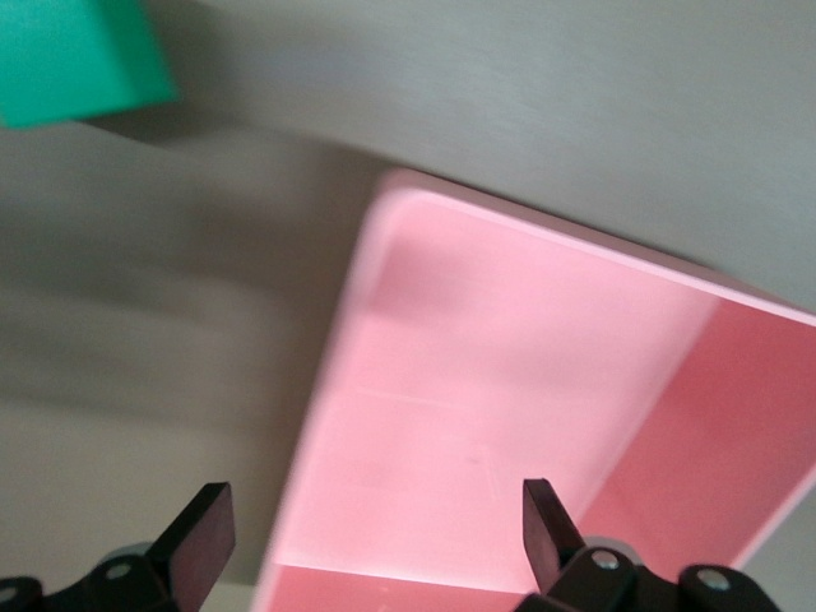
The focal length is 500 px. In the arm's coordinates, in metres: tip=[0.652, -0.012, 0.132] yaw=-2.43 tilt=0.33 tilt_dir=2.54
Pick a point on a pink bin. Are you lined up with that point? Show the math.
Pink bin: pixel (511, 422)
Where the gripper would land: (369, 315)
Error right in the picture ≈ 0.091 m
Error up in the picture ≈ -0.085 m
Picture right, in the arm's axes = (cos(yaw), sin(yaw)) = (cos(-2.43), sin(-2.43)) = (-0.757, -0.653)
Picture up, in the arm's axes = (-sin(yaw), cos(yaw)) = (0.653, -0.757)
Move = error right × picture right + error up × picture up = 0.091 × (-0.757, -0.653) + (-0.085) × (0.653, -0.757) = (-0.124, 0.005) m
Target = tip + move = (0.652, -0.012) + (-0.124, 0.005) = (0.528, -0.007) m
Distance to move = √((-0.124)² + 0.005²) = 0.124 m
Lined up (within 0.02 m)? 0.124 ≥ 0.02, so no
